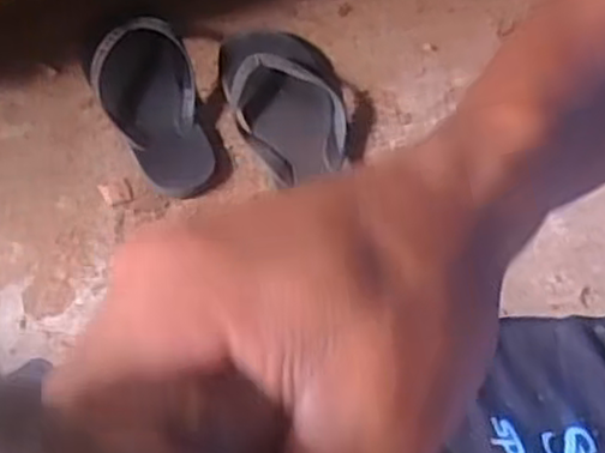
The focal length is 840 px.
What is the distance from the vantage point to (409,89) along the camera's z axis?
889 mm

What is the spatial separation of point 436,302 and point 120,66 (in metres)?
0.692

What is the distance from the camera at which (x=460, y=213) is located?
0.694 feet

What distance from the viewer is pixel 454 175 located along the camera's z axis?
8.73 inches

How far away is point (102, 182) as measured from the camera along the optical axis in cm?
80.7

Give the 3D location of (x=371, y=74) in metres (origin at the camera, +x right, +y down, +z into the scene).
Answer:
(0.071, -0.160, 0.897)

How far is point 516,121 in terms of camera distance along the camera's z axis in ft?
0.796

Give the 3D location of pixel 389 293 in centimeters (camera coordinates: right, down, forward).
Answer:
(1.7, 1.3, 18.6)

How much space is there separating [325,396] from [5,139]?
70.4 cm

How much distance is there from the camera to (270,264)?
0.591 feet

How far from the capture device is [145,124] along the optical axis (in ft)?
2.695

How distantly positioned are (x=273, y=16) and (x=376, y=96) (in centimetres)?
15.8

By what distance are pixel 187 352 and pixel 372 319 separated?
0.125ft

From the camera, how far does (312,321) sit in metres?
0.179

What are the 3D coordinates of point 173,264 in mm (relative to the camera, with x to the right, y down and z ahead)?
(-27, 8, 178)

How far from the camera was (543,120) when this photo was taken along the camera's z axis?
0.804 feet
